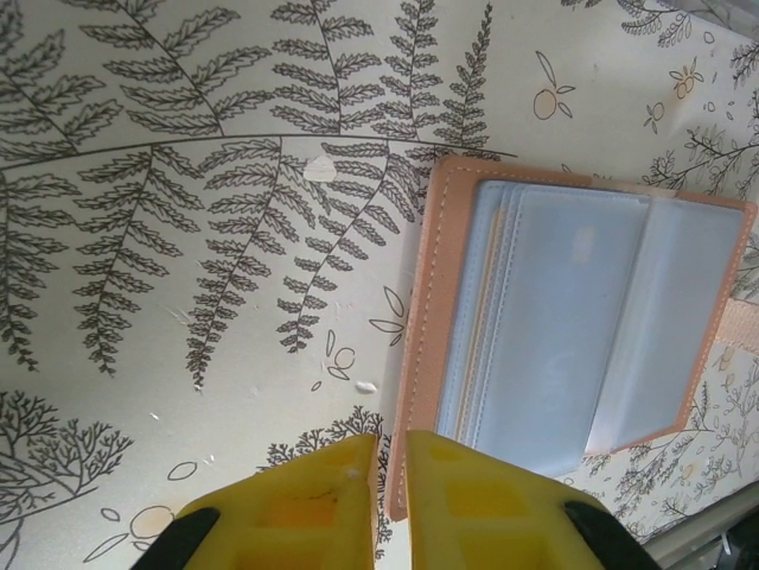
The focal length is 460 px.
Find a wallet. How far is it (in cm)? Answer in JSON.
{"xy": [573, 303], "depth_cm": 13.7}
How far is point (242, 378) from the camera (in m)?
0.11
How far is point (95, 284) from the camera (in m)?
0.09
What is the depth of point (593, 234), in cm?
13.2
